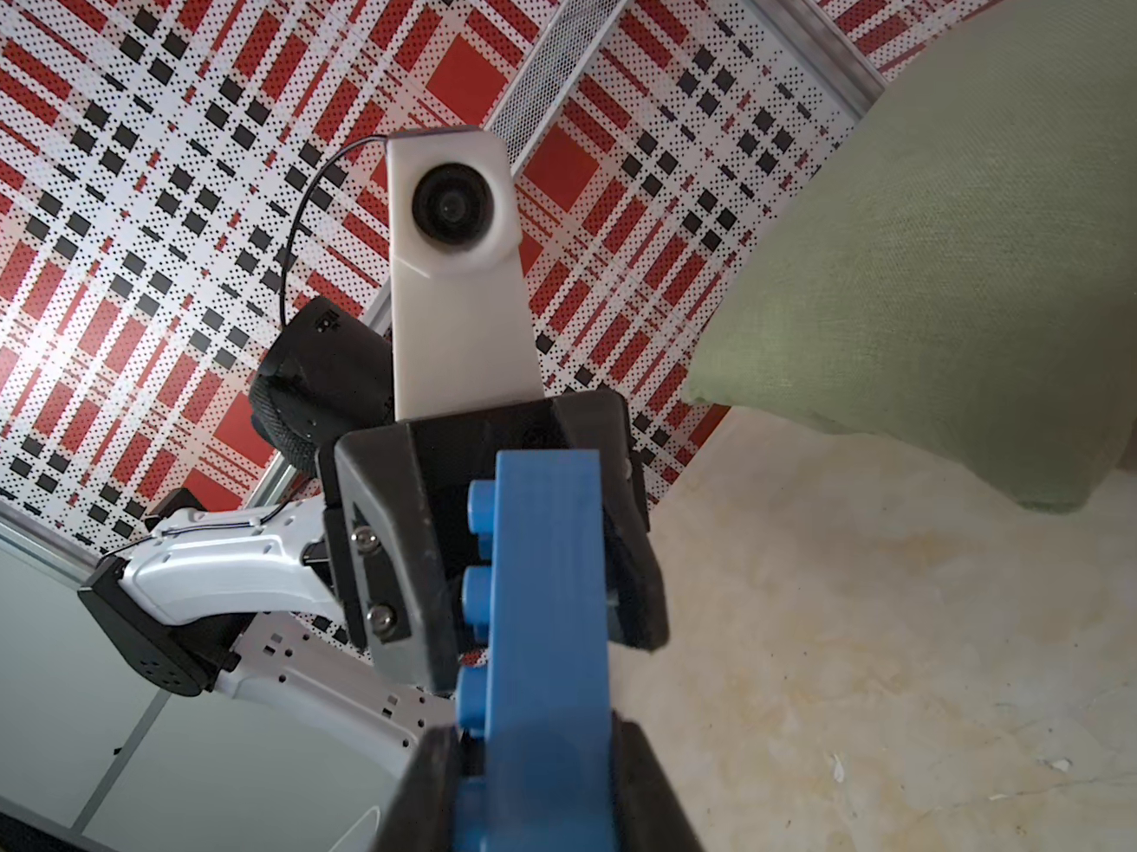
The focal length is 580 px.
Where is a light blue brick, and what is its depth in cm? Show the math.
Pixel: (544, 649)
Opposite edges: (459, 677), (608, 673)
Apparent size = sqrt((608 - 459)^2 + (677 - 673)^2) = 149 px
Actual size ≈ 2.6 cm
Depth = focal length * actual size / apparent size = 580 * 2.6 / 149 = 10.1 cm
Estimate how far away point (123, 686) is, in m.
0.844
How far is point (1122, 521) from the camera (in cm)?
31.4
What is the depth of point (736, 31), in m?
0.699
